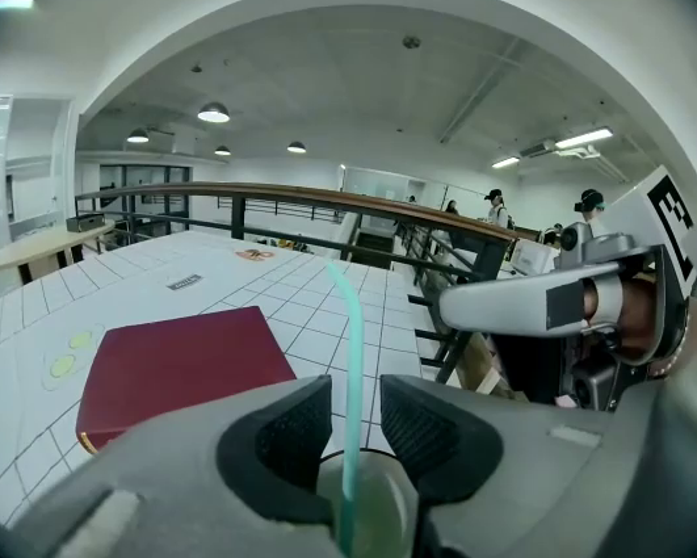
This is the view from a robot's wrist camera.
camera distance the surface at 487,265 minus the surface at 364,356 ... 0.507m.
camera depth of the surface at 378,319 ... 0.394m.
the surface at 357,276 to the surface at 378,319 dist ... 0.229m.
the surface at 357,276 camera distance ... 0.602m.
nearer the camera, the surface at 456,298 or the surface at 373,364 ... The surface at 456,298.
